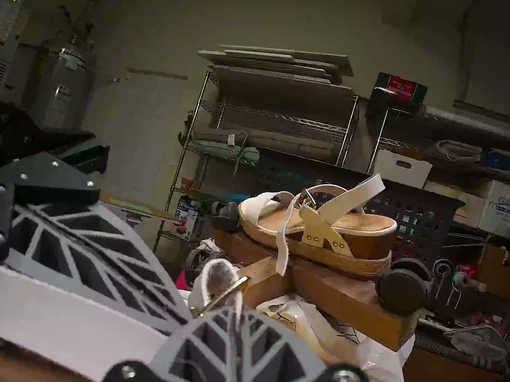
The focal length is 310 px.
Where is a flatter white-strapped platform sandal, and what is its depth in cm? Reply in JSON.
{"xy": [351, 242], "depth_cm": 33.3}
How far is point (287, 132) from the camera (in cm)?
243.0
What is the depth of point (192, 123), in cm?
284.1
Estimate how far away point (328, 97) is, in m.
2.22
